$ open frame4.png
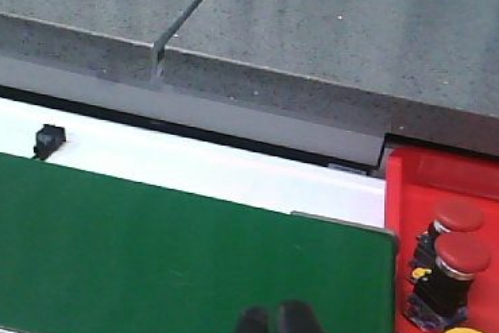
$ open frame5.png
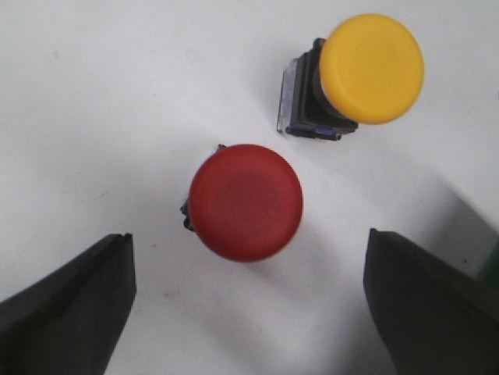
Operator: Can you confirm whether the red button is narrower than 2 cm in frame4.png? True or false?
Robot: False.
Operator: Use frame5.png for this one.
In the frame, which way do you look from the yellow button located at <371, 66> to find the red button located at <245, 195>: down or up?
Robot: Down.
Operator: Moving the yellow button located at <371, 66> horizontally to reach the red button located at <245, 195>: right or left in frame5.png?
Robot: Left.
